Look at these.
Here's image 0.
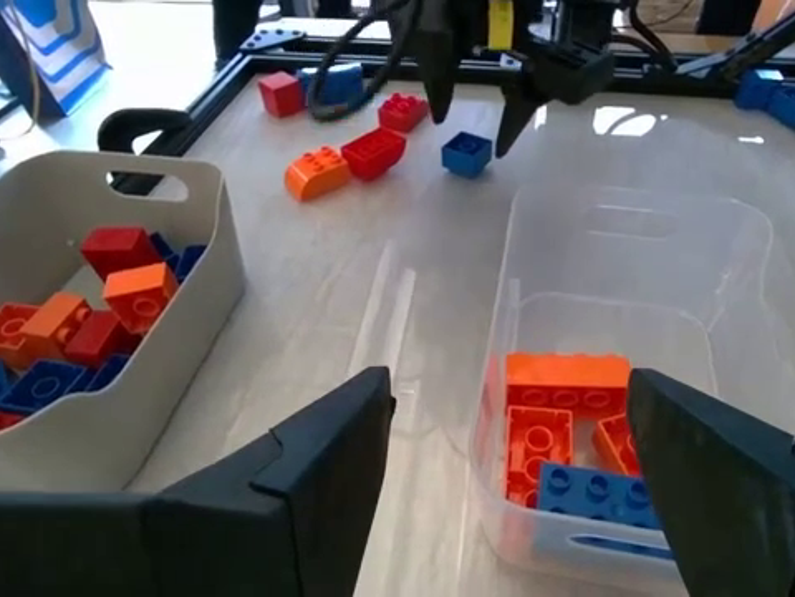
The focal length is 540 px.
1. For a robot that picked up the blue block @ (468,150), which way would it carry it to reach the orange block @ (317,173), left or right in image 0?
left
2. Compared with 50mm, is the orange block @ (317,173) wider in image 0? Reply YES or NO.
NO
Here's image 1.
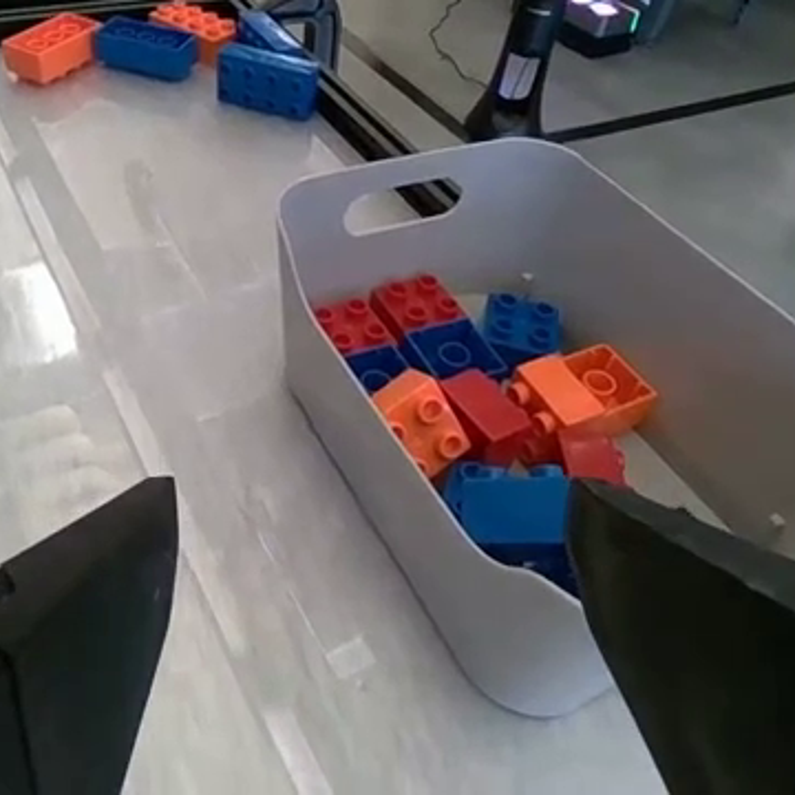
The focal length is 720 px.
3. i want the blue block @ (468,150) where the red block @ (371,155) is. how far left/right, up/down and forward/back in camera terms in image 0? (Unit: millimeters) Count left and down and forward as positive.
80, 4, 0
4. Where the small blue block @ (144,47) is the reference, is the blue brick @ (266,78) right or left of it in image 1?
right
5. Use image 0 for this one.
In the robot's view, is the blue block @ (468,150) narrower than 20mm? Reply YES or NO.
NO
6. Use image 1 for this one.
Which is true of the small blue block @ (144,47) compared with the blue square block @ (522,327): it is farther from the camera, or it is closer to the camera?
farther
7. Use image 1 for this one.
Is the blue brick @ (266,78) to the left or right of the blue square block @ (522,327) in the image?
left
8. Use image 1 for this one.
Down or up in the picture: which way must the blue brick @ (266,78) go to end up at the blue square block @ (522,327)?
down
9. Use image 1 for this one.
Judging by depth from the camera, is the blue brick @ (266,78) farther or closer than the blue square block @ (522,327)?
farther
